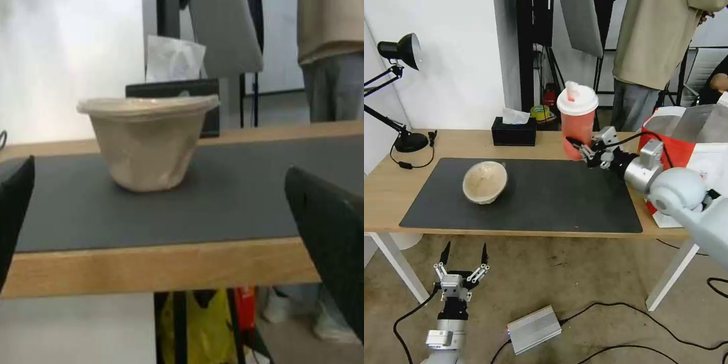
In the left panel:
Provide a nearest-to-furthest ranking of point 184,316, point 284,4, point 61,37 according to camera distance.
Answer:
point 61,37 → point 184,316 → point 284,4

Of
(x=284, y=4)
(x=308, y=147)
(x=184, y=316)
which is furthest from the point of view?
(x=284, y=4)

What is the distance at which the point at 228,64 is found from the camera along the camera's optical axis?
82.12 inches

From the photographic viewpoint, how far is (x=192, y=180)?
14.60 inches

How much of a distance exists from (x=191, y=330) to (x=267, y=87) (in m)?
2.138

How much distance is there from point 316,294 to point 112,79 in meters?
1.291

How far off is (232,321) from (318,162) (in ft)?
2.827

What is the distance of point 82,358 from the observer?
38.25 inches

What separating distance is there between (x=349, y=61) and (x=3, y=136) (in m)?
1.132

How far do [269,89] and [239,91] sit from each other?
24.8cm

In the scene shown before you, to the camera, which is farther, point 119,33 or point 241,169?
point 119,33

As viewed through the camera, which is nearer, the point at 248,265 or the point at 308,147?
the point at 248,265

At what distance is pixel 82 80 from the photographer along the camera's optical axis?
2.782 feet

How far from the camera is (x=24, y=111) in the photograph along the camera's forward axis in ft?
2.769

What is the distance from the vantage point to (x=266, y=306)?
1662 mm

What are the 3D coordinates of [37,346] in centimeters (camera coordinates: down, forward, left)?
(38.1, 94.9, 44.4)

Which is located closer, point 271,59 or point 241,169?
point 241,169

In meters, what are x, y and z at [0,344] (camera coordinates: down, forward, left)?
(0.375, 0.930, 0.554)

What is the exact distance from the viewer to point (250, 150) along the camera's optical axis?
1.689ft

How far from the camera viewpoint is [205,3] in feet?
6.570

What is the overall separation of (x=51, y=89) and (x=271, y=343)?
4.006 ft

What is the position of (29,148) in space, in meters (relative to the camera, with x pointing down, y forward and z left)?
(-0.061, 0.745, 0.368)

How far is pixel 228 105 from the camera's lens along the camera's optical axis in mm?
3095
